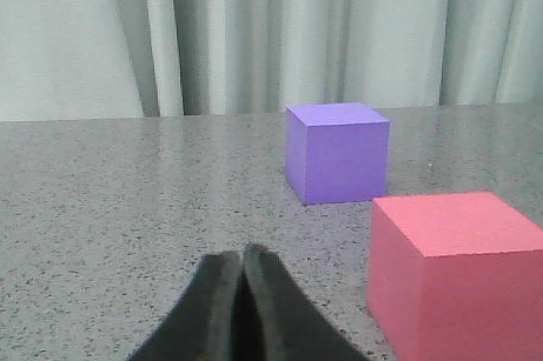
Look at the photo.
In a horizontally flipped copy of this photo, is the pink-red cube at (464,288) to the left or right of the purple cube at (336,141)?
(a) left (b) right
(a) left
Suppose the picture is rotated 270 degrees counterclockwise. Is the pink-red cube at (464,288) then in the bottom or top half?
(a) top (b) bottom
(b) bottom
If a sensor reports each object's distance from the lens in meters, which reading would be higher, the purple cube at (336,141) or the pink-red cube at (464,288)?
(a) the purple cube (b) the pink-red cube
(a) the purple cube
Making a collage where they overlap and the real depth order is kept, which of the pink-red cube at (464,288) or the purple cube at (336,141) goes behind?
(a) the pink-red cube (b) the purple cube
(b) the purple cube
